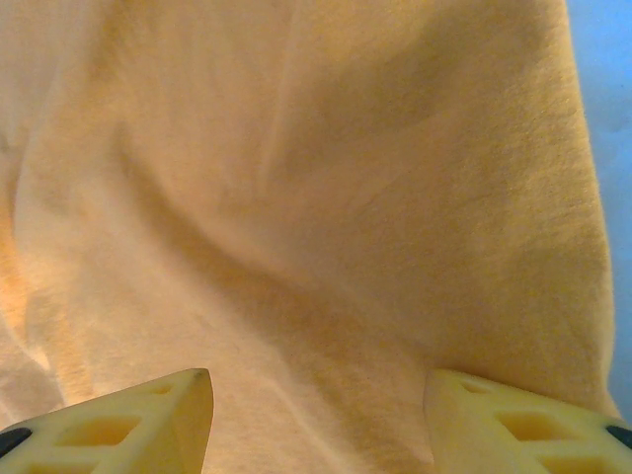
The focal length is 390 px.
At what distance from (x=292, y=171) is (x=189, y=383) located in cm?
6.0

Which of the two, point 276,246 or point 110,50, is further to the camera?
point 110,50

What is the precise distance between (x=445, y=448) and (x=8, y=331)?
207mm

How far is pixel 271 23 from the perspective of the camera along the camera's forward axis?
11.0 cm

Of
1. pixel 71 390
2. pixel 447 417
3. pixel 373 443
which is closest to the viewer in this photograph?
pixel 447 417

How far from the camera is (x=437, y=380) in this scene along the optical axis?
8.6cm

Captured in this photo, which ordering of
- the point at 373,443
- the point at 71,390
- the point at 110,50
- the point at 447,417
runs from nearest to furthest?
the point at 447,417 → the point at 373,443 → the point at 110,50 → the point at 71,390

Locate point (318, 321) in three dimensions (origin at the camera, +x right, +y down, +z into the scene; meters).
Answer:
(0.001, 0.024, 0.115)

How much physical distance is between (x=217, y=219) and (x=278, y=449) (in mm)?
78

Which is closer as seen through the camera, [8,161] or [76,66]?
[76,66]

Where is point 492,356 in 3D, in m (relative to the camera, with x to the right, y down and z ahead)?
(0.039, 0.026, 0.086)

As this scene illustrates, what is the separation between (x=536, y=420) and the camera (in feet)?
0.215

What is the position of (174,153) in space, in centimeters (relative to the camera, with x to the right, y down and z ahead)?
(-4.8, -3.0, 13.1)

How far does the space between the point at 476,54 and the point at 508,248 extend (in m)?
0.045

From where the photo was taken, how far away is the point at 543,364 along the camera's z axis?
8.2 cm

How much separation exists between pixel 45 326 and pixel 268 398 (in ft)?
0.390

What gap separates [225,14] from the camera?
0.386 feet

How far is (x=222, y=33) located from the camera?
119 mm

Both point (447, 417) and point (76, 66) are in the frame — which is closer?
point (447, 417)

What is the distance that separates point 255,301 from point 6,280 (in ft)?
0.457

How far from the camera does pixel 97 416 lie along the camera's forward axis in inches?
2.64

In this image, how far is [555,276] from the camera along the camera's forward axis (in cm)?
8.0

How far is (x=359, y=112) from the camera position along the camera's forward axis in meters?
0.099
